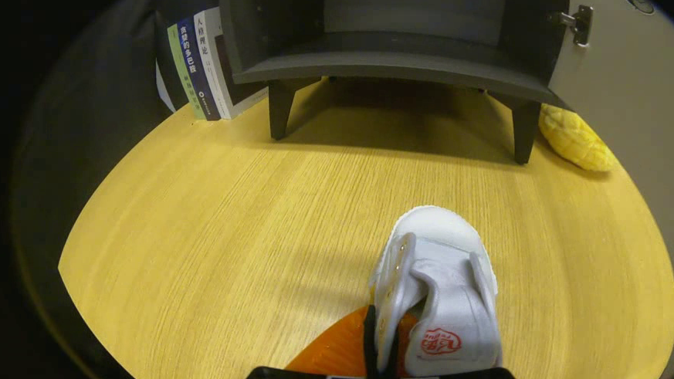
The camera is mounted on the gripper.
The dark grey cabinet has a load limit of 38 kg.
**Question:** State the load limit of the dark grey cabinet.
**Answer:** 38 kg

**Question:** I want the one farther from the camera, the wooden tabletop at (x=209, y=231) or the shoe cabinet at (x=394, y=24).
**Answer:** Farther: the shoe cabinet

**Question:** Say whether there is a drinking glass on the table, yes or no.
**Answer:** No, there is no drinking glass on the table.

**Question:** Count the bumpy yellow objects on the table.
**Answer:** Just one

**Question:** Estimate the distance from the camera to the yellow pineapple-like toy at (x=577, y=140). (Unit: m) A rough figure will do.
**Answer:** The yellow pineapple-like toy at (x=577, y=140) sits about 0.22 m away.

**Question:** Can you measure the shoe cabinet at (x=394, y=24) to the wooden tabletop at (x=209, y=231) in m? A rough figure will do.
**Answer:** Around 0.47 m.

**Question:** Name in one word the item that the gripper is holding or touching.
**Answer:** Shoe

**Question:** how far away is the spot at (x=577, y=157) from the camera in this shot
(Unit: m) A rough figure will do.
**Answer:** Roughly 0.23 m.

